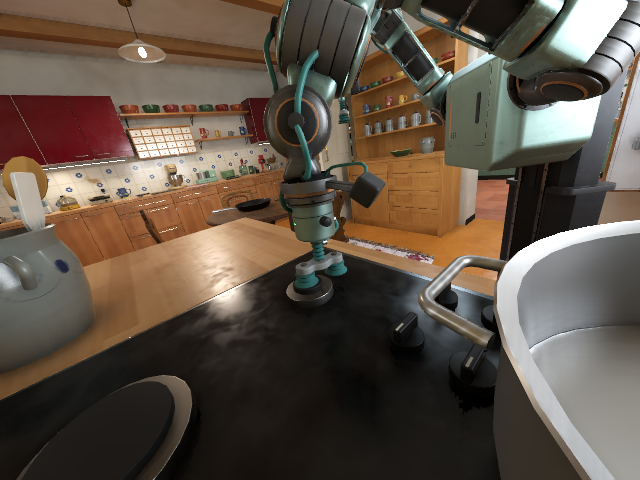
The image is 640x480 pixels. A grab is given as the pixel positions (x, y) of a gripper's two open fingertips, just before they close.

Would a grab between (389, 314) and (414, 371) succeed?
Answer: Yes

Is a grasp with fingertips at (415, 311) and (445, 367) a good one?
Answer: No

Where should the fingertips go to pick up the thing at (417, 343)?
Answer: [[377, 335], [438, 342]]

